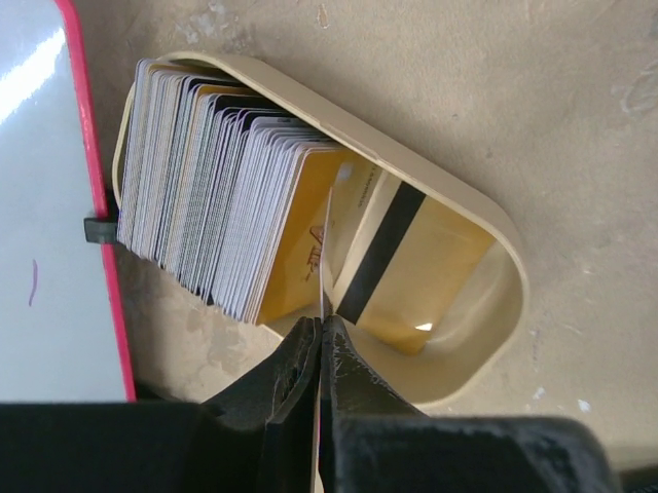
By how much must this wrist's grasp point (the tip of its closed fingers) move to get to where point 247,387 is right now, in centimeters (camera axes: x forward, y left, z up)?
(-6.3, 1.4, -0.1)

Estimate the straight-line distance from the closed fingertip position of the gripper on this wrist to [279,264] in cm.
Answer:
4.4

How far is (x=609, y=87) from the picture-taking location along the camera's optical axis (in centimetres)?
16.4

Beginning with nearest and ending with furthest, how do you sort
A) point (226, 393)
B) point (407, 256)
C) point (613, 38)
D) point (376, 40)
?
point (226, 393)
point (613, 38)
point (376, 40)
point (407, 256)

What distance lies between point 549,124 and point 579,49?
29 millimetres

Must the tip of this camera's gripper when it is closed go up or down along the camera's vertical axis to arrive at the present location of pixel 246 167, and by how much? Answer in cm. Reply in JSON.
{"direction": "up", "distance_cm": 5.6}

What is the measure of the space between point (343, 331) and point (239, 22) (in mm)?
157

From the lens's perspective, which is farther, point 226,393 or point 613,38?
point 613,38

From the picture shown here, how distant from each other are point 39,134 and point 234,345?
157mm

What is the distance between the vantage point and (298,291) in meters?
0.209

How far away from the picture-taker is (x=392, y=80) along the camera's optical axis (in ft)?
0.625

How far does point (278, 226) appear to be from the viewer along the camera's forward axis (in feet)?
0.564

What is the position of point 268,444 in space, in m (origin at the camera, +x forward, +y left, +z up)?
(0.043, 0.006, -0.019)

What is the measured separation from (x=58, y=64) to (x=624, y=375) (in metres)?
0.295

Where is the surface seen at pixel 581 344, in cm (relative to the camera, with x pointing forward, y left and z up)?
(20.5, -12.1, -4.7)

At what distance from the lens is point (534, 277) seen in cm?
20.1

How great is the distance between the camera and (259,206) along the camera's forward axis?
0.172 meters

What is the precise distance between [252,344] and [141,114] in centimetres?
15.5

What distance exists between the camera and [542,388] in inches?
8.68

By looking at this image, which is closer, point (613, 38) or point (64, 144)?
point (613, 38)

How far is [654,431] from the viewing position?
0.682 ft

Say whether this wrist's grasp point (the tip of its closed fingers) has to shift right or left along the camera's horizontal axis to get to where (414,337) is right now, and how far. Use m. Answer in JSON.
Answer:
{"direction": "right", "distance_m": 0.047}

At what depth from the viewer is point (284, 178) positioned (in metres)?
0.163

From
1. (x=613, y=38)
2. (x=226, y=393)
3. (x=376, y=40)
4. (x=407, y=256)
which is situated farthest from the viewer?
(x=407, y=256)

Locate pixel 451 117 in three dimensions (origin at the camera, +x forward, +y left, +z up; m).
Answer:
(0.188, -0.053, 0.055)

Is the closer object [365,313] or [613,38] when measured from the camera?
[613,38]

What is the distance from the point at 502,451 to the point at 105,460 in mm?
27
